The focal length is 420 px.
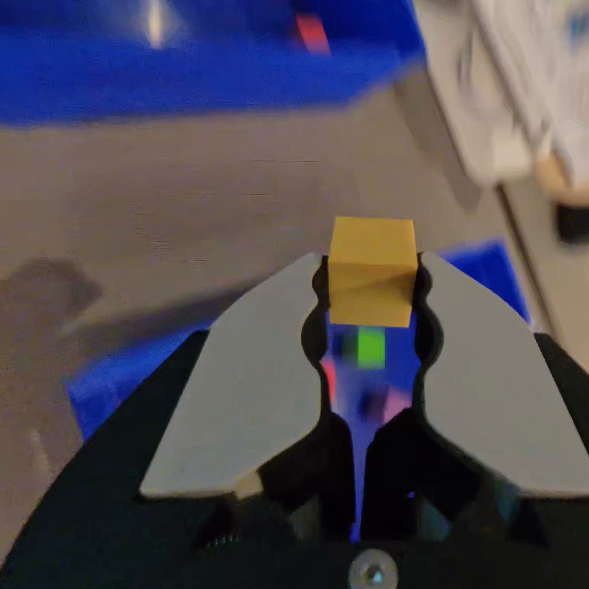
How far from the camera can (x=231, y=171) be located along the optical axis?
0.341 metres

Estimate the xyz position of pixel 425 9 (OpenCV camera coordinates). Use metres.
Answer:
(0.158, -0.341, 0.474)

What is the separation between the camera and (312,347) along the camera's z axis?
0.098 metres

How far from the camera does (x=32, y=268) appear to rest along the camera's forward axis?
0.919 ft

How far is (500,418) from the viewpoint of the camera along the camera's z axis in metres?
0.069

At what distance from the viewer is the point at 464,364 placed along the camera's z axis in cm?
8.1

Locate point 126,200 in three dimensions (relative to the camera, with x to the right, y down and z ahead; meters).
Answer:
(-0.106, -0.063, 0.307)

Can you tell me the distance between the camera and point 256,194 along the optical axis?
0.346 meters

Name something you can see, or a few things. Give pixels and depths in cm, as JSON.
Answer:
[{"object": "table", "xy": [153, 214], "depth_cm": 31.2}, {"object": "green cube", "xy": [370, 347], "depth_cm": 32.9}, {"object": "yellow cube", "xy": [371, 271], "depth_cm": 11.7}]

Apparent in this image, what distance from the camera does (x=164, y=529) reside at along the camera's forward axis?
63 millimetres

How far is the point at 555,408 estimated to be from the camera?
6.9 centimetres
